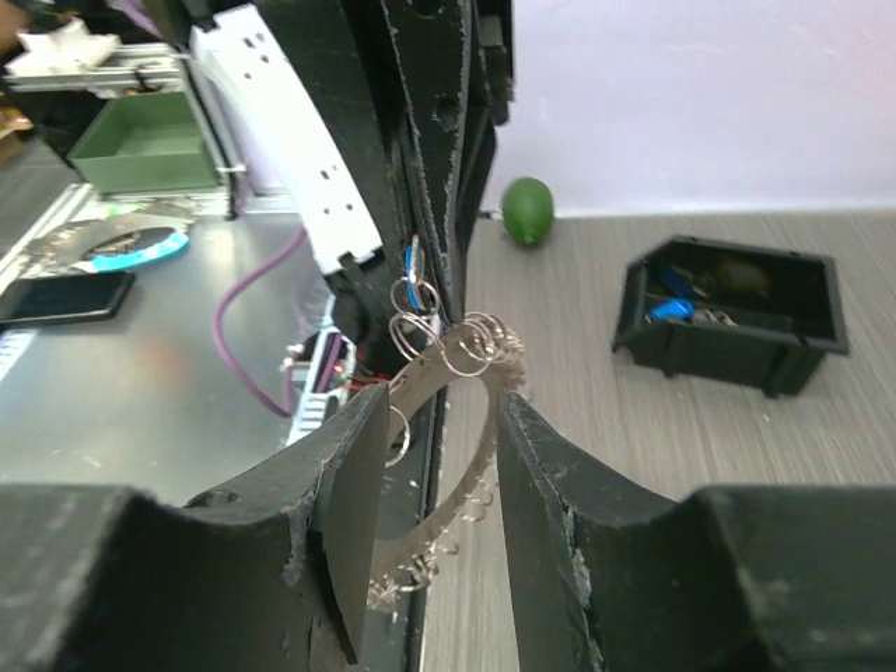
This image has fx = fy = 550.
The black bin: how wide? Roughly is fine.
0.13 metres
Could a parallel gripper set to 0.1 metres close around the green lime? Reply YES or NO.
YES
need distance the green lime located at (527,203) to the black bin located at (723,308)
Roughly is fine.
0.24 metres
the depth at the green lime? Roughly is fine.
0.62 metres
